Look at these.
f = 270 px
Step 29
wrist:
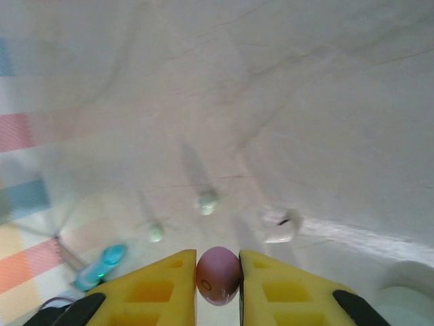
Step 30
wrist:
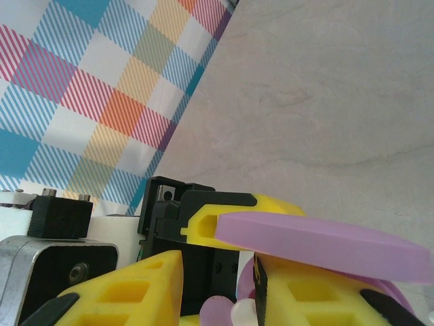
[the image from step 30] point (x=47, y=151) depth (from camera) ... 56.4cm.
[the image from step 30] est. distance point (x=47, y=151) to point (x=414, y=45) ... 68.1cm.
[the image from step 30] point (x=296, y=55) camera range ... 50.3cm.
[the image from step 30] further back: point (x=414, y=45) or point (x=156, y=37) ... Point (x=156, y=37).
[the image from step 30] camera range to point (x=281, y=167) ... 44.7cm.
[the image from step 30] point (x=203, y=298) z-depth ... 15.6cm.
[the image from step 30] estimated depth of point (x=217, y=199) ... 12.4cm.
